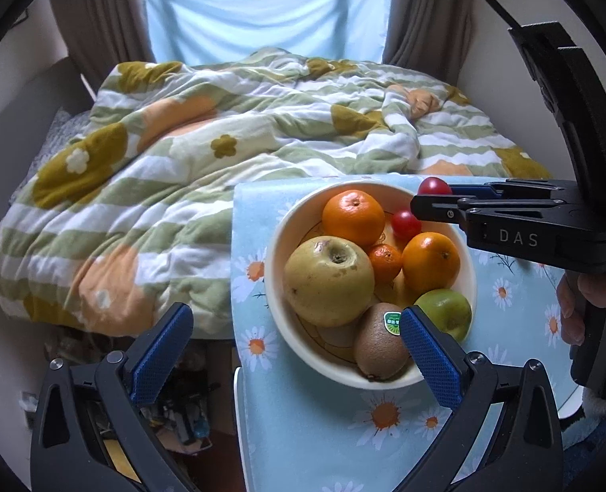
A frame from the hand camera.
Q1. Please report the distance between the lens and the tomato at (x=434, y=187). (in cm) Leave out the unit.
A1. 16.3

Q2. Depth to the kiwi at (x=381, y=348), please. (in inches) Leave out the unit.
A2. 6.2

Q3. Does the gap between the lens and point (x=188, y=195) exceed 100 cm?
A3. nope

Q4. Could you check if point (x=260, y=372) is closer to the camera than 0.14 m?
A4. nope

